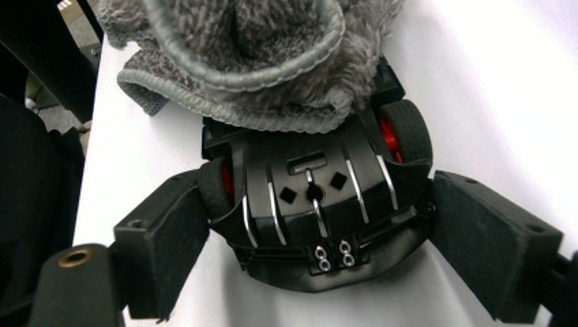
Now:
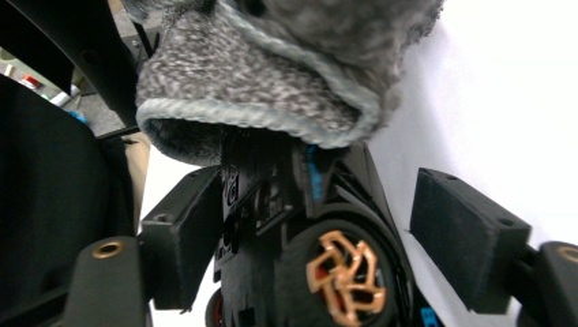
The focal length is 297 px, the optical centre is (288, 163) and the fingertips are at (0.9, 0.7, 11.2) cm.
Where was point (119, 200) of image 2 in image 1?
[71, 184]
